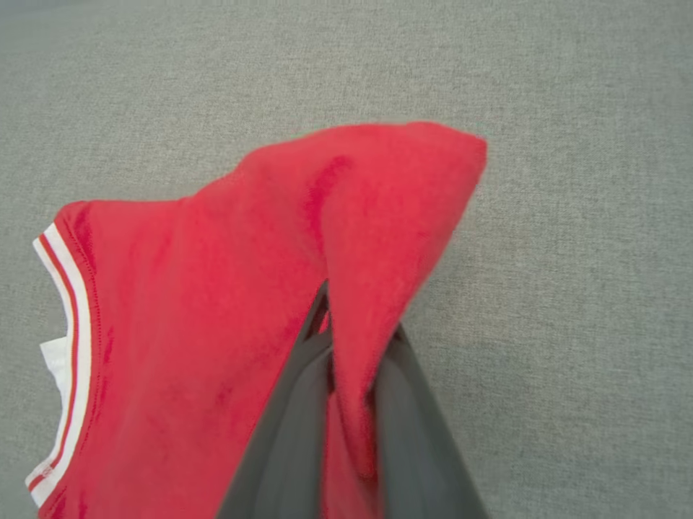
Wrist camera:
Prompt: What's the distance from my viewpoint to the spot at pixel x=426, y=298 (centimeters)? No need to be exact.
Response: 18

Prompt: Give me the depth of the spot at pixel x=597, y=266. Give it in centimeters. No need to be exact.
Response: 17

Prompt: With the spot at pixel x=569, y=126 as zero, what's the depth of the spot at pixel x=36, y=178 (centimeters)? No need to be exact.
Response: 5

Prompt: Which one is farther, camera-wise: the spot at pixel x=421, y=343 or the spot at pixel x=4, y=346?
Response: spot at pixel x=4, y=346

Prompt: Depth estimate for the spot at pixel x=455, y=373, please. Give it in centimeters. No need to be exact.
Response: 17

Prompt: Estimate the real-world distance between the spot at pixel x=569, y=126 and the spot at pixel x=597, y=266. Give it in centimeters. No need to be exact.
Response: 8

